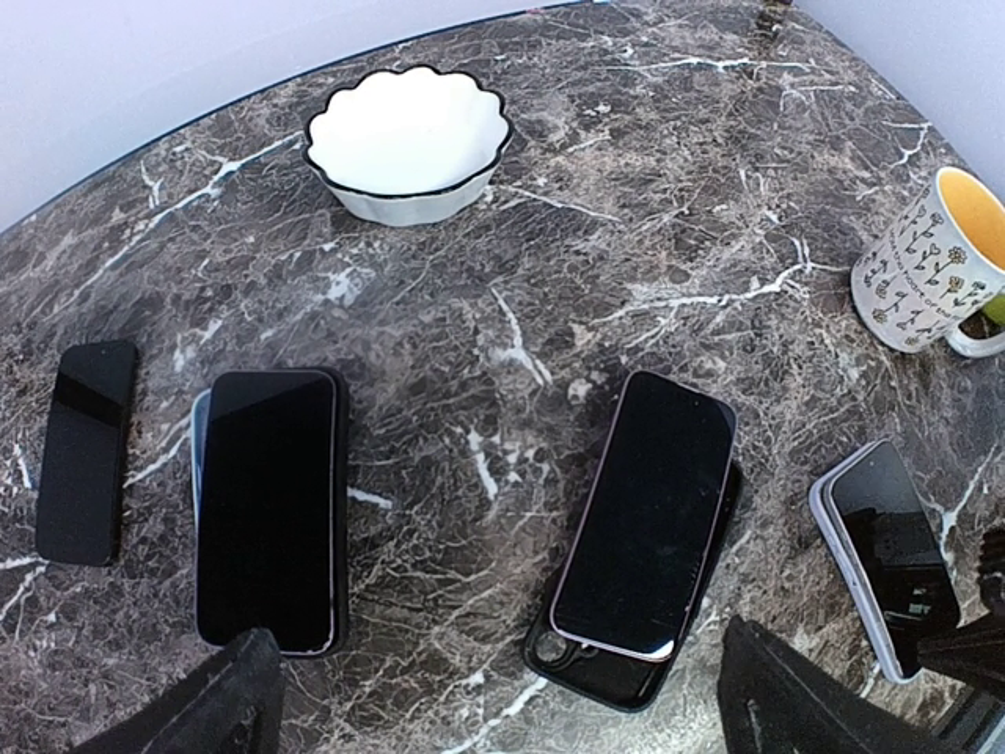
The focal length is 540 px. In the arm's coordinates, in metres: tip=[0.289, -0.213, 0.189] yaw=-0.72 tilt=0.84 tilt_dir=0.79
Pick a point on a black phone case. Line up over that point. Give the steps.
Black phone case: pixel (613, 679)
Going straight down, the gripper lands at: (480, 629)
Gap right in the picture ~ 0.067 m
Gap up in the picture ~ -0.029 m
Picture right, in the arm's axes = (cos(yaw), sin(yaw)) = (cos(-0.72), sin(-0.72)) = (0.752, -0.659)
Picture up, in the arm's axes = (-sin(yaw), cos(yaw)) = (0.659, 0.752)
Move = gap right * picture right + gap up * picture up = 0.067 * (0.752, -0.659) + (-0.029) * (0.659, 0.752) = (0.031, -0.066) m
New position = tip + move = (0.289, -0.213) + (0.031, -0.066) = (0.320, -0.279) m
Length of the move = sqrt(0.031**2 + (-0.066)**2) = 0.073 m
Lined up before the move (within 0.02 m)? 0.073 >= 0.02, so no
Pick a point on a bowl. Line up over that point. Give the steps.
Bowl: pixel (405, 145)
Going straight down, the gripper lands at: (480, 629)
Gap right in the picture ~ -0.053 m
Gap up in the picture ~ 0.318 m
Picture right, in the arm's axes = (cos(yaw), sin(yaw)) = (cos(-0.72), sin(-0.72)) = (0.752, -0.659)
Picture up, in the arm's axes = (-sin(yaw), cos(yaw)) = (0.659, 0.752)
Move = gap right * picture right + gap up * picture up = -0.053 * (0.752, -0.659) + 0.318 * (0.659, 0.752) = (0.170, 0.274) m
New position = tip + move = (0.289, -0.213) + (0.170, 0.274) = (0.459, 0.061) m
Length of the move = sqrt(0.170**2 + 0.274**2) = 0.322 m
Lined up before the move (within 0.02 m)? 0.322 >= 0.02, so no
